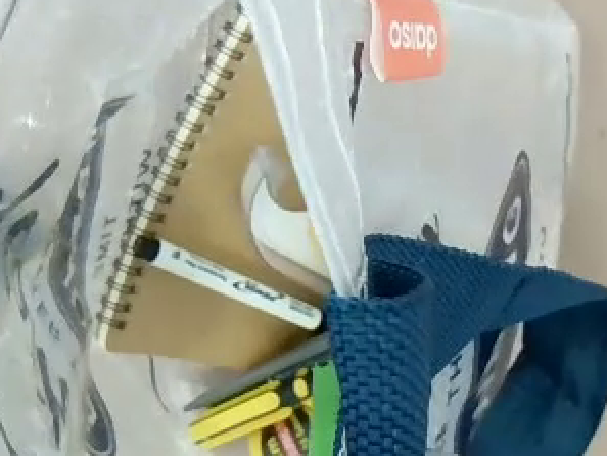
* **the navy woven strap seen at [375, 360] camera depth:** 96 mm
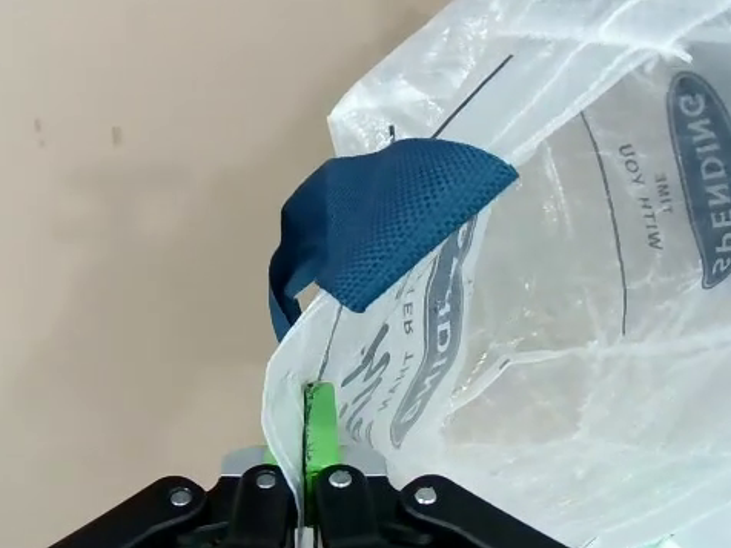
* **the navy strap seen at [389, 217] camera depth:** 118 mm
